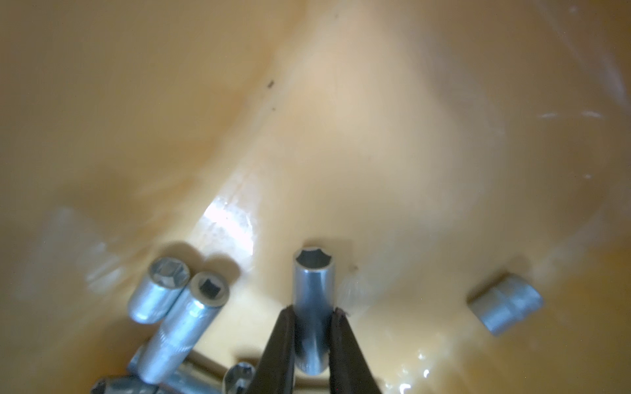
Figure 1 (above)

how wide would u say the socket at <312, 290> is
15 mm
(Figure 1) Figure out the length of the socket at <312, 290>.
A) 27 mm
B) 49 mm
B
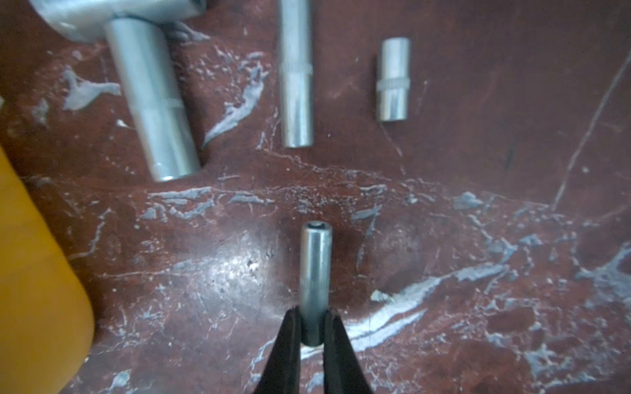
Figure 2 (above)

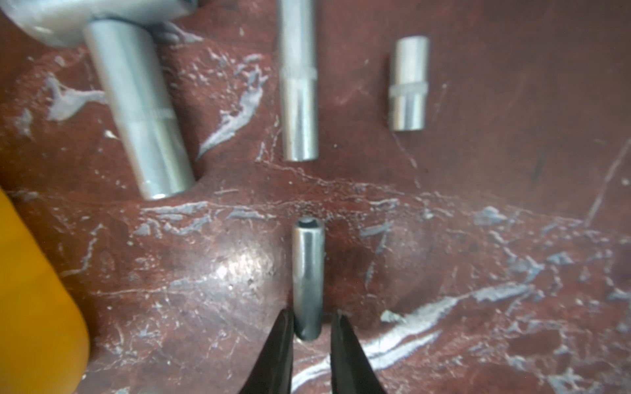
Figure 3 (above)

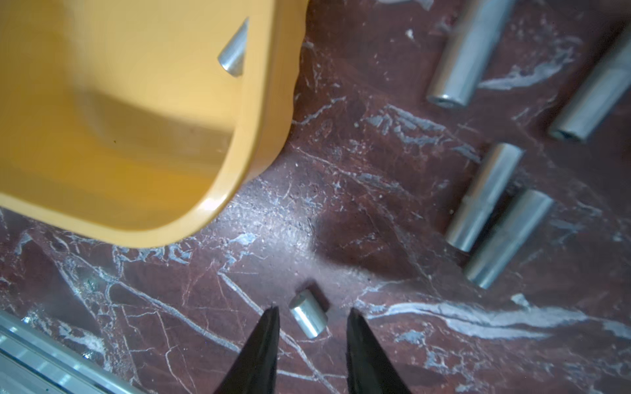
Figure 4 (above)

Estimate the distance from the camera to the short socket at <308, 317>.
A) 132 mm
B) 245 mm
A
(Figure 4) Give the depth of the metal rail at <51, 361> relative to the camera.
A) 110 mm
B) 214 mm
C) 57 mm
B
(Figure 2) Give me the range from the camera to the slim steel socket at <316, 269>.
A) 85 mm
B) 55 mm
A
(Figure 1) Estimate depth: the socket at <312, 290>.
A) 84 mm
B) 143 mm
A
